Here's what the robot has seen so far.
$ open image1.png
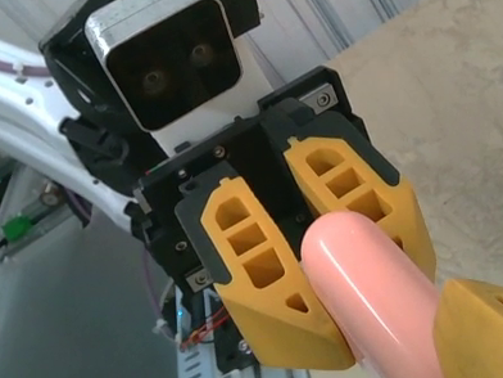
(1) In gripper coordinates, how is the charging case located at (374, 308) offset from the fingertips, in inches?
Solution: That's 1.4 inches to the right, 0.6 inches down and 0.5 inches forward.
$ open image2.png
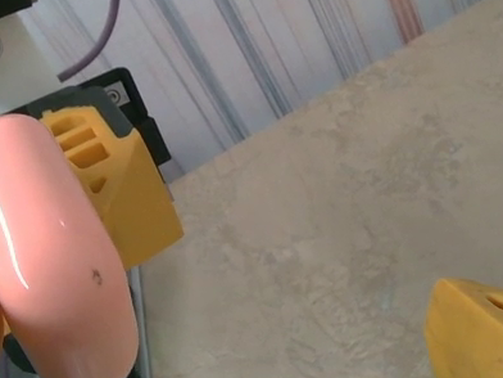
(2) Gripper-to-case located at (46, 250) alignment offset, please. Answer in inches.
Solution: Adjust 1.1 inches to the left and 0.5 inches up.
